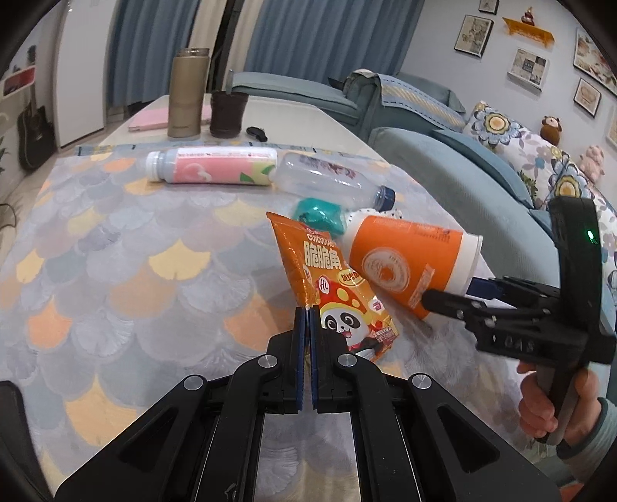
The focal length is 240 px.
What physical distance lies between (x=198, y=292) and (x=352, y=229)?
143 millimetres

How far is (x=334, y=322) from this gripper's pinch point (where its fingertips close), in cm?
1.9

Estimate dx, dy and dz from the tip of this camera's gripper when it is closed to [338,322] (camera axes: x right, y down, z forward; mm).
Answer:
(19, 6, 12)

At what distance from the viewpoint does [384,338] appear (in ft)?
0.51

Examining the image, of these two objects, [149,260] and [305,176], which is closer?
[149,260]

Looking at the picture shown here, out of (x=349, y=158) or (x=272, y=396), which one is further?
(x=349, y=158)

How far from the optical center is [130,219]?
20.3 centimetres

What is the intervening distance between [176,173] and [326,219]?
0.19 m

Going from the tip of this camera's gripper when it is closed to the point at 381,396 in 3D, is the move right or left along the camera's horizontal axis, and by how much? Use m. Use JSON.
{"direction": "right", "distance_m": 0.022}

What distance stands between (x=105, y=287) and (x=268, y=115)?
0.65m

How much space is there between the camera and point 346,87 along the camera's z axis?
1.20 m

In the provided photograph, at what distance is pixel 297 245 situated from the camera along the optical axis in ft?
0.48

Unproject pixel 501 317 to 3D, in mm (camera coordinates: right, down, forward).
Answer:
(120, 39, 107)

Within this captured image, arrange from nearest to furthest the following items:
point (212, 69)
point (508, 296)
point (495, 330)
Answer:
point (495, 330), point (508, 296), point (212, 69)

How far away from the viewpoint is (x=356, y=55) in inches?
64.33

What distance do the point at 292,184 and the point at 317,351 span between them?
241mm

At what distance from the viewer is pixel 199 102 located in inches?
13.62

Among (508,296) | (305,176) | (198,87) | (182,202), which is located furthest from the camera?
(198,87)

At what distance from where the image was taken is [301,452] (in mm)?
111

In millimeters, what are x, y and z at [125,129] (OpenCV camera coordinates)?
(-442, -304, 383)

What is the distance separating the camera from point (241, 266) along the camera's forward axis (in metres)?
0.20

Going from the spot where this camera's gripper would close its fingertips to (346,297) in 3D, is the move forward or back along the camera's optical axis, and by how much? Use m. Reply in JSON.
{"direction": "forward", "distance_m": 0.029}

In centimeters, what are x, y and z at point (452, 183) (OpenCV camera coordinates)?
(49.3, -24.7, 68.0)

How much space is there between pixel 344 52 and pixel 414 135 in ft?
4.98

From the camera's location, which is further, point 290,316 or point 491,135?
point 491,135

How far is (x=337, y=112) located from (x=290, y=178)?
106.5 cm

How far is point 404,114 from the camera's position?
3.209ft
